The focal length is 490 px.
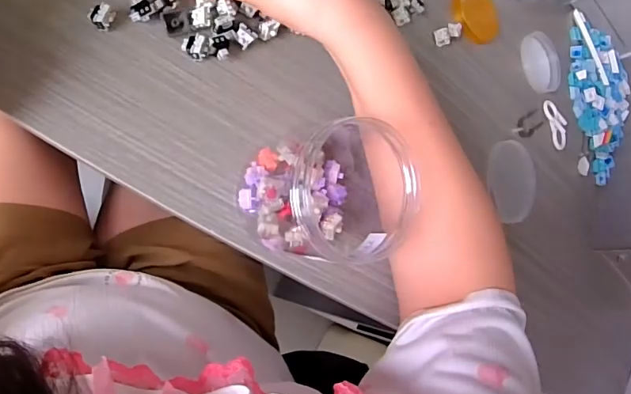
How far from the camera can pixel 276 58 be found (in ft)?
1.161

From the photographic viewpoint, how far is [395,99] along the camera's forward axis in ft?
0.960

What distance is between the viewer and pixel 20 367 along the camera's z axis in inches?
8.56

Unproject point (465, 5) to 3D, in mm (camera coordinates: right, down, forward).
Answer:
(166, -185, 463)

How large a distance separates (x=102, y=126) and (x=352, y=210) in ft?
0.625

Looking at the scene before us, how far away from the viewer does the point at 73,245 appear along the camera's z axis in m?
0.419

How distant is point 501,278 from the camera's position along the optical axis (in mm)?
357

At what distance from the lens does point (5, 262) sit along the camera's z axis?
36.2cm

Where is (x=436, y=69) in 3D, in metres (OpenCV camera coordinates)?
(0.120, -0.114, 0.445)

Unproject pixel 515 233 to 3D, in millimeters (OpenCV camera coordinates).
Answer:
(217, 44, 493)

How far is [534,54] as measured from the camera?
1.757 feet

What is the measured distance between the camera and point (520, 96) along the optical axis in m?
0.518

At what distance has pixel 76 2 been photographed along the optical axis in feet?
0.903

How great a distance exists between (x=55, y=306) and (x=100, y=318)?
41 millimetres

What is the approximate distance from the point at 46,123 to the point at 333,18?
19.1cm

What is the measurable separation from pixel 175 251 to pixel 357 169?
0.214 m
